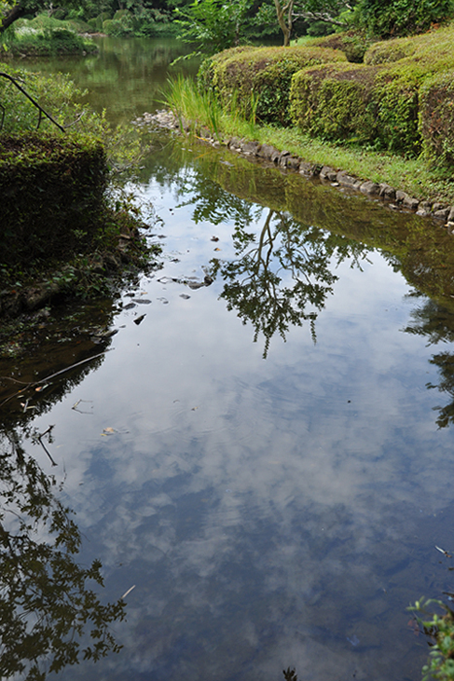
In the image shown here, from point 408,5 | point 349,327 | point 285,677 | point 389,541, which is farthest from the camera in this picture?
point 408,5

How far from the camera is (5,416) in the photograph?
10.1 ft

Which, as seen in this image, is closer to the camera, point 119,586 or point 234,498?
point 119,586

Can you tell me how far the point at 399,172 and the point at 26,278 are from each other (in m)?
6.17

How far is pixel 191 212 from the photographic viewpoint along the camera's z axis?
23.4ft

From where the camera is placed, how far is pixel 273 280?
198 inches

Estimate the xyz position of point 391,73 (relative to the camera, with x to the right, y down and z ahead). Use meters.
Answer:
(2.89, -4.70, 7.90)

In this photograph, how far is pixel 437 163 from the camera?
692cm

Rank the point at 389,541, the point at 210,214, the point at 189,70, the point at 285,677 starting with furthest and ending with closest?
the point at 189,70 → the point at 210,214 → the point at 389,541 → the point at 285,677

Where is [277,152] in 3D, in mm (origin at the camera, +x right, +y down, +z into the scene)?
(1054, -3921, 9359)

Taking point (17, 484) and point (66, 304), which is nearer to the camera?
point (17, 484)

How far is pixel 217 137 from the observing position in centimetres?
1081

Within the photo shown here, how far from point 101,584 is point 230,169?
8.31 metres

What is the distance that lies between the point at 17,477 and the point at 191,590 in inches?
50.5

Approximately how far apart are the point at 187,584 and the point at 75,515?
750 mm

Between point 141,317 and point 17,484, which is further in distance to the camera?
point 141,317

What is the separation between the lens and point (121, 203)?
18.6 ft

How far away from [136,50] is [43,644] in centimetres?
3652

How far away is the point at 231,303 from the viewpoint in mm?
4621

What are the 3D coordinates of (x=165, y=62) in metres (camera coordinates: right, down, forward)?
(-3.44, -15.58, 25.20)

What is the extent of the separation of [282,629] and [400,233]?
5.32 m

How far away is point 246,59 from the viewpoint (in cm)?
1120

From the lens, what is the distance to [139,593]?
2.07 m
